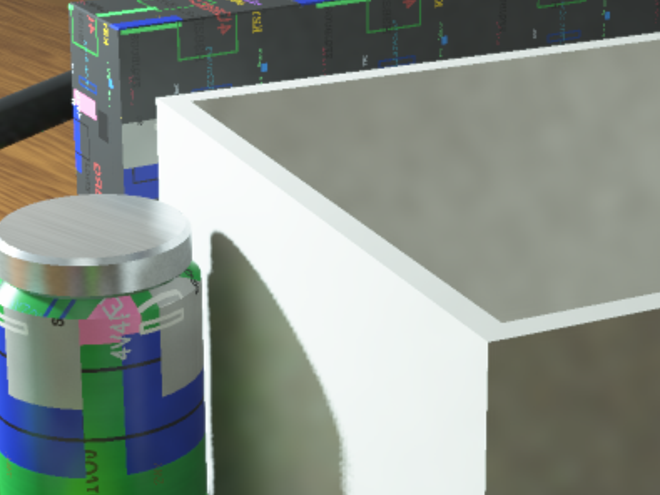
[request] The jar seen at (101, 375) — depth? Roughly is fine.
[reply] 68cm from the camera.
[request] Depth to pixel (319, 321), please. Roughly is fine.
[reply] It's roughly 65cm from the lens.
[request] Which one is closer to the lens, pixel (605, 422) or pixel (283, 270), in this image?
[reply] Pixel (605, 422) sits closer.
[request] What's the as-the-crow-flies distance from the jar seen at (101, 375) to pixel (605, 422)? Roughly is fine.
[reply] Estimated: 19cm.
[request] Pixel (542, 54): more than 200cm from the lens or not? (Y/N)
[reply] N
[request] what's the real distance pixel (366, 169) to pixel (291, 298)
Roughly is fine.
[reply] It comes to 14cm.
